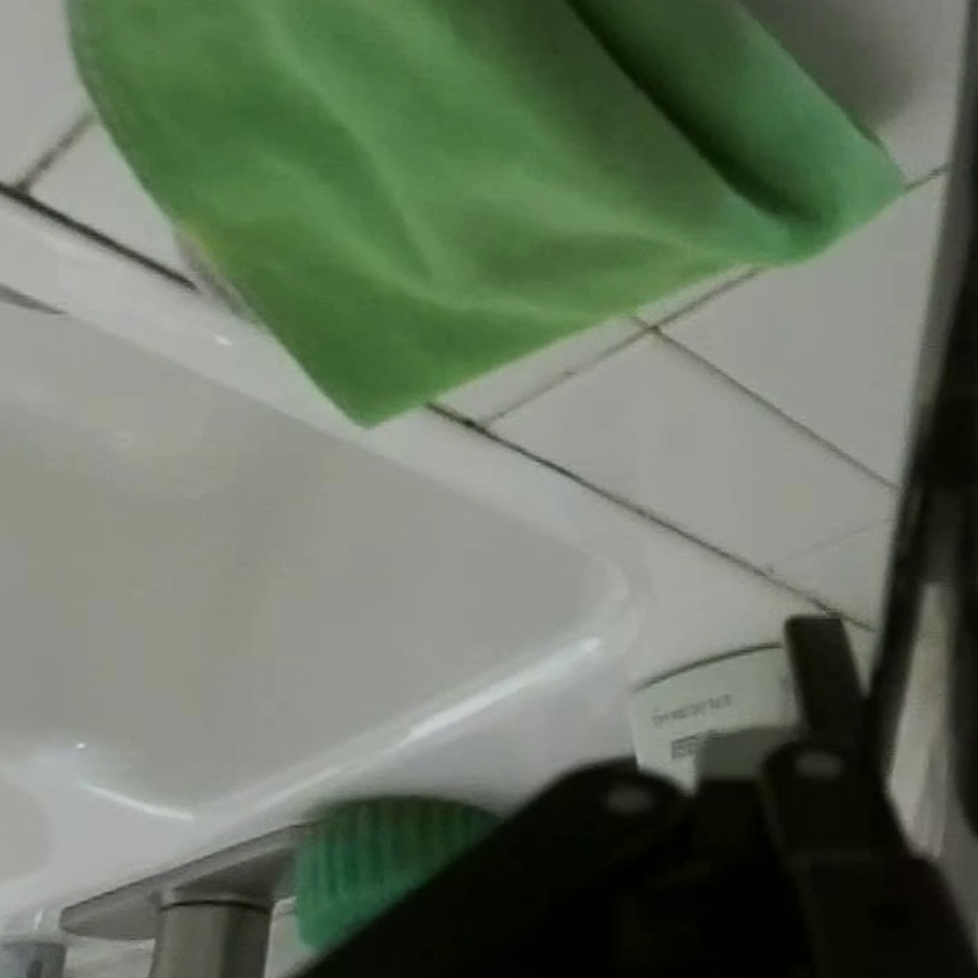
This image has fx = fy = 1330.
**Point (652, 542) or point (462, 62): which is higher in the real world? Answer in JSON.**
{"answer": "point (462, 62)"}

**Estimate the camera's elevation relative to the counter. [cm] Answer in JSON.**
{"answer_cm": 17.7}

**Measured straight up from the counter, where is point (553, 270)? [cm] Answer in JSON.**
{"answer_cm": 2.3}

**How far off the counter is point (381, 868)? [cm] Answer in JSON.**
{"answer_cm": 3.1}

